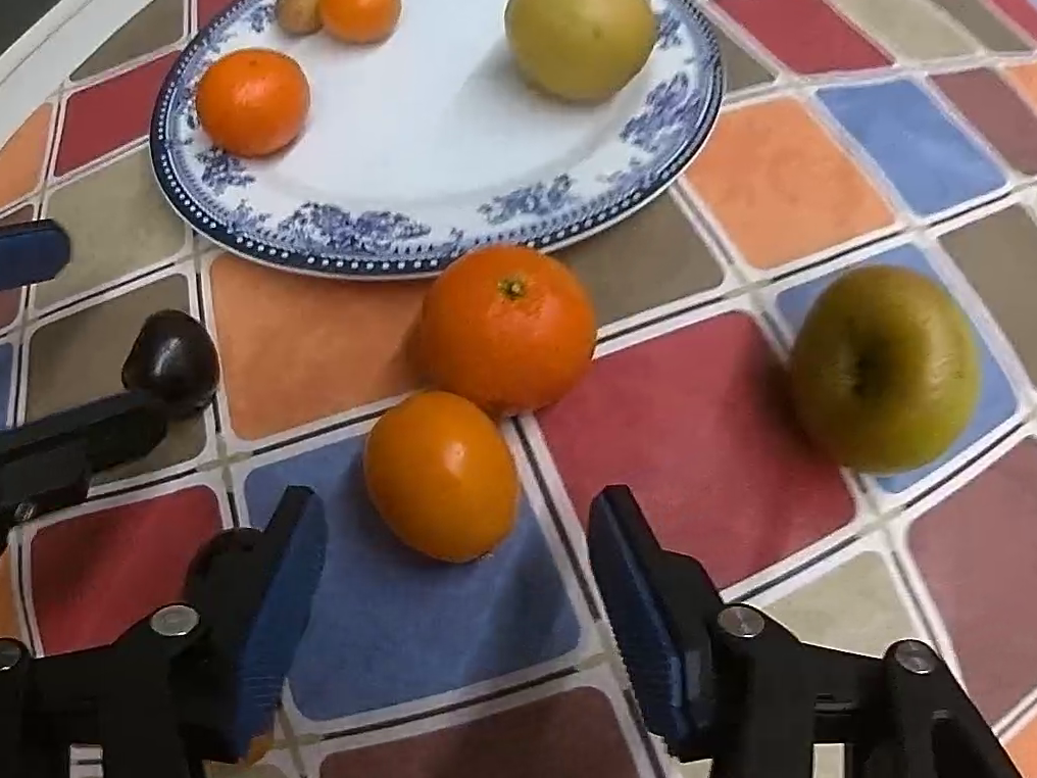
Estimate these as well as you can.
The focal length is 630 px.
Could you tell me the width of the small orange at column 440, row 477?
My estimate is 3.1 cm.
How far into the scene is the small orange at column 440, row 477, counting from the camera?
Approximately 12.2 cm.
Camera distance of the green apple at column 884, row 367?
Estimated at 11.0 cm.
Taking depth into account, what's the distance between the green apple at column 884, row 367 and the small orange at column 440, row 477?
It's about 9.6 cm.
